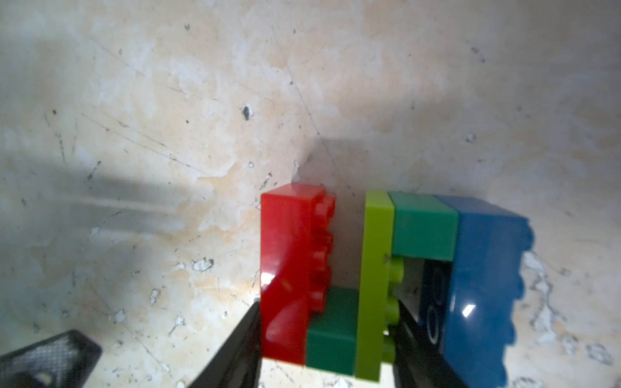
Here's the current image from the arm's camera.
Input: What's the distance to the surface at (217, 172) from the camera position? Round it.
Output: It's roughly 12 cm from the lens.
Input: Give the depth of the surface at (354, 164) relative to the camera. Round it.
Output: Its depth is about 10 cm.
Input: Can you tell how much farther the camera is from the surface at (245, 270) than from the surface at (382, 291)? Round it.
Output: Around 5 cm, I think.
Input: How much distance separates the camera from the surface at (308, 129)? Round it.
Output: Estimated at 10 cm.
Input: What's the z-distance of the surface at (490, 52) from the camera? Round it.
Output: That's 9 cm.
